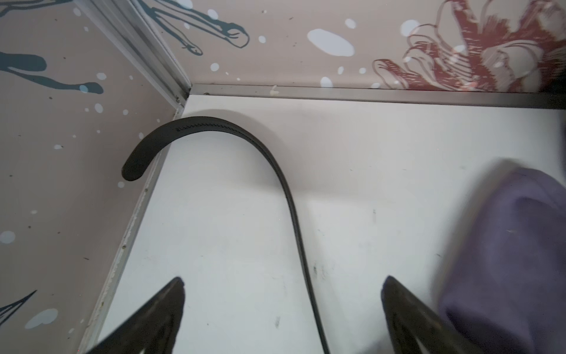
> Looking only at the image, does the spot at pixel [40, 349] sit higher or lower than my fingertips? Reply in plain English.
The spot at pixel [40, 349] is lower in the image.
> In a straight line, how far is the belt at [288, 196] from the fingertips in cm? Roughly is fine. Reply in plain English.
The belt at [288, 196] is 15 centimeters away.
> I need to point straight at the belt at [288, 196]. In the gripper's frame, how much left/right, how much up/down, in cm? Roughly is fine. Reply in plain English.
Go 1 centimeter to the right and 5 centimeters down.
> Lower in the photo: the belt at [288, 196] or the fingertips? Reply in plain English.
The fingertips are lower in the photo.
